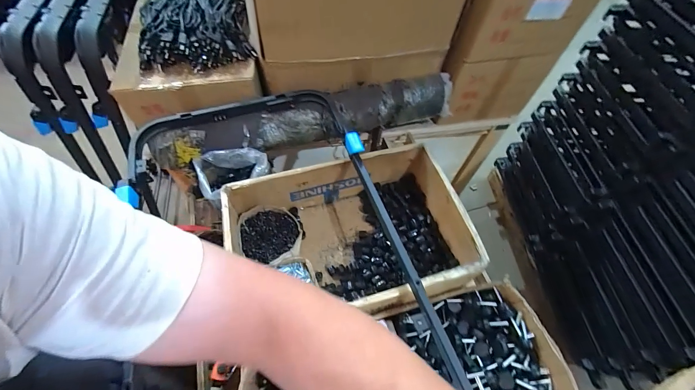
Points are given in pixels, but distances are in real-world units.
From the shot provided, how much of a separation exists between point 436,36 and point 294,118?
439 millimetres

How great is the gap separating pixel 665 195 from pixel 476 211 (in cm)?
88.2

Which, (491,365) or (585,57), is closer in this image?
(491,365)

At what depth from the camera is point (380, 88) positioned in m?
0.88

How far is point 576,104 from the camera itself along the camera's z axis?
1303mm

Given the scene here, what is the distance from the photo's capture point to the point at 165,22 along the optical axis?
78.4cm

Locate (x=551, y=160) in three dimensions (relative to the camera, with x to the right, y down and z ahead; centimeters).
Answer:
(98.0, -16.8, 144.4)

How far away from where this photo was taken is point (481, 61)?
0.87 metres

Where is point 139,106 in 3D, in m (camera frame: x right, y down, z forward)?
(-0.533, -0.228, 0.771)

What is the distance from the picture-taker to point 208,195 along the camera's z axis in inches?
29.38

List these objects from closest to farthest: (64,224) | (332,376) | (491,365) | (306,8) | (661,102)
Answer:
1. (64,224)
2. (332,376)
3. (491,365)
4. (306,8)
5. (661,102)

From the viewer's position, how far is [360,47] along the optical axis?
0.82 meters

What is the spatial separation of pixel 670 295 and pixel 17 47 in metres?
1.80

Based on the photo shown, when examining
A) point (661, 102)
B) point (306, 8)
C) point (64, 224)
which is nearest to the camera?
point (64, 224)

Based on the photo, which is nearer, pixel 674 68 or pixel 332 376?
pixel 332 376

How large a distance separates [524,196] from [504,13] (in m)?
1.15

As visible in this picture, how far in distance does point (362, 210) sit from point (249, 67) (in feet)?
1.62

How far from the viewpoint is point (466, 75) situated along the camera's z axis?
0.92 meters

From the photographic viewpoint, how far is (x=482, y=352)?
0.64 metres

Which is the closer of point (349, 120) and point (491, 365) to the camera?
point (491, 365)

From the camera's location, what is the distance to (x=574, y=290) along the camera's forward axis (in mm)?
1154

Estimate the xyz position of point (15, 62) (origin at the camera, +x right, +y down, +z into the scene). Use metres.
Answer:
(-0.781, -0.312, 0.707)

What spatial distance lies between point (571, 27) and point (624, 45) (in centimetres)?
41.7
